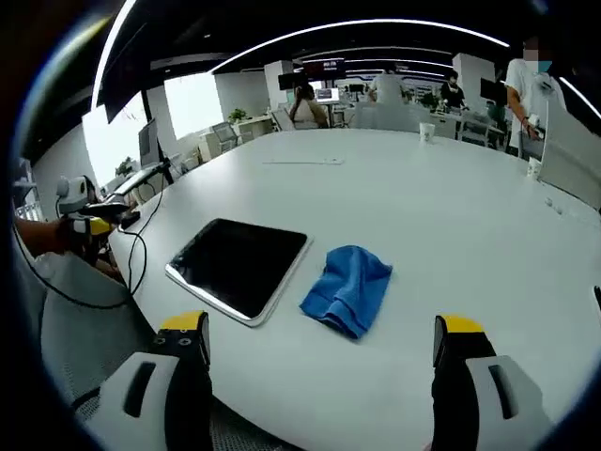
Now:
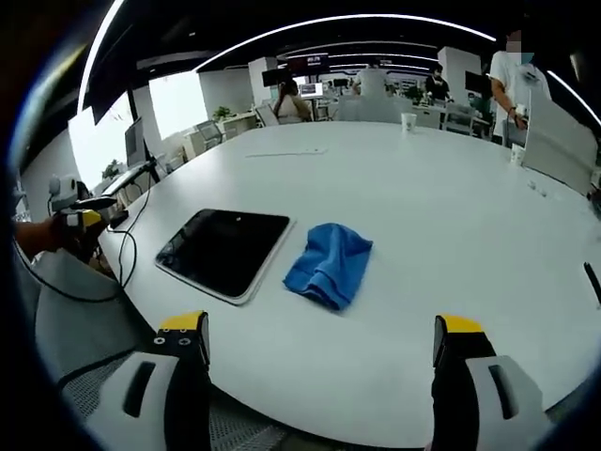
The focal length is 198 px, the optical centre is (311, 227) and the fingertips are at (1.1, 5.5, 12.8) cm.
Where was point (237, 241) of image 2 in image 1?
[252, 256]
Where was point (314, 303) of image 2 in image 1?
[331, 331]
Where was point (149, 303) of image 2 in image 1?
[159, 312]
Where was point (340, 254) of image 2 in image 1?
[360, 279]
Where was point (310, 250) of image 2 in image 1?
[328, 273]
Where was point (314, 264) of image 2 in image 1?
[332, 290]
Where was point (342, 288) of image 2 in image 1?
[360, 317]
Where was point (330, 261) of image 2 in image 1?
[349, 288]
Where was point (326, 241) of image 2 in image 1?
[346, 264]
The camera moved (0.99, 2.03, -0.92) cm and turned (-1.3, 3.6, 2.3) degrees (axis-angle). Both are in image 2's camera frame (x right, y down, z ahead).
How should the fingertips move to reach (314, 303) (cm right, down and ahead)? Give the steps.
In image 1: (331, 331)
Lens distortion: too large to triangulate
Depth ≈ 19.5 cm
Right of the camera ≈ 0.2 cm
Down from the camera ≈ 7.9 cm
From the fingertips = (right, down, depth) - fingertips = (0.2, 7.9, 19.5) - (1.1, 5.5, 12.8) = (-0.9, 2.4, 6.7) cm
Would the fingertips close on that exact spot? no
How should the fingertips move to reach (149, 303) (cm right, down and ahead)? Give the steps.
In image 1: (159, 312)
Lens distortion: too large to triangulate
Depth ≈ 20.2 cm
Right of the camera ≈ -24.0 cm
Down from the camera ≈ 11.1 cm
From the fingertips = (right, down, depth) - fingertips = (-24.0, 11.1, 20.2) - (1.1, 5.5, 12.8) = (-25.1, 5.6, 7.4) cm
Would the fingertips close on that exact spot? no
